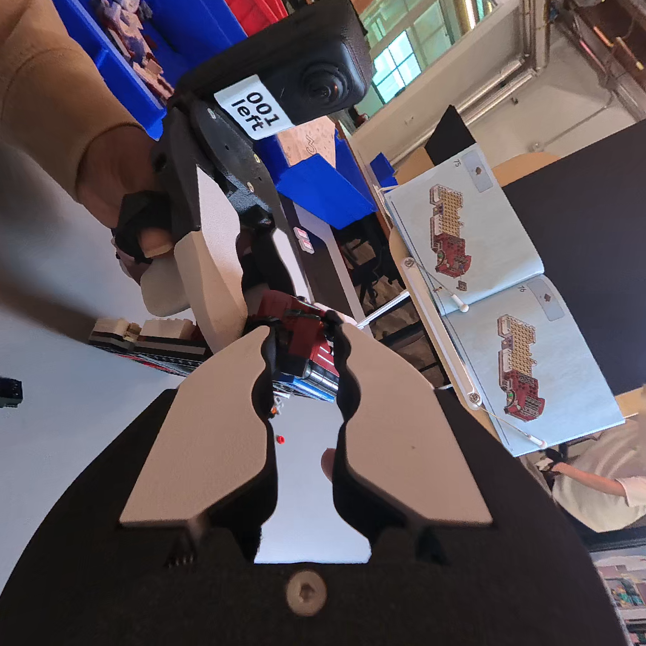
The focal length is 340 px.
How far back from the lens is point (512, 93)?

4686 millimetres

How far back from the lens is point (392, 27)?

5265 millimetres

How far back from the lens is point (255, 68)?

183 millimetres

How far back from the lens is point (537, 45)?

4220 millimetres

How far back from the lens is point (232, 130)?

211 millimetres

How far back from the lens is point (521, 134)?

4590 millimetres

